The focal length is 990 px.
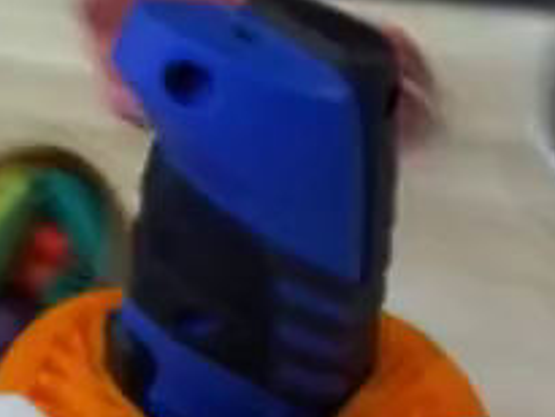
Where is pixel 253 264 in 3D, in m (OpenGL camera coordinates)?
(-0.004, -0.009, -0.150)

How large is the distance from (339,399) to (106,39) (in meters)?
0.545

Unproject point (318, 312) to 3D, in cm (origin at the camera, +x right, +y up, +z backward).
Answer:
(0.6, -1.6, -15.2)

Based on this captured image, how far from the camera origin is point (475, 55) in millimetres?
643

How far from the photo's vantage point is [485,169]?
1.966ft

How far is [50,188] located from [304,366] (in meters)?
0.444

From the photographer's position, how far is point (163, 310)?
0.158m

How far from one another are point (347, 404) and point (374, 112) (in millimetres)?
47

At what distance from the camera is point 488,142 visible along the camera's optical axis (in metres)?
0.608

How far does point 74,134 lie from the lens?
71.3 cm

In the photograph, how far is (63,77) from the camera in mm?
745

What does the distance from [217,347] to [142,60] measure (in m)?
0.046

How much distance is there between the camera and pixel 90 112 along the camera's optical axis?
719 millimetres

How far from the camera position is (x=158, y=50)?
14.7cm

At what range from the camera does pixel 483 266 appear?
0.567 metres

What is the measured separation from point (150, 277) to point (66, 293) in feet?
1.356

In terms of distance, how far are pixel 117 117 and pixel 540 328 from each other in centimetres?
33.1

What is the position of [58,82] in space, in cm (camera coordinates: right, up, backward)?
(-16.6, 9.5, -74.3)
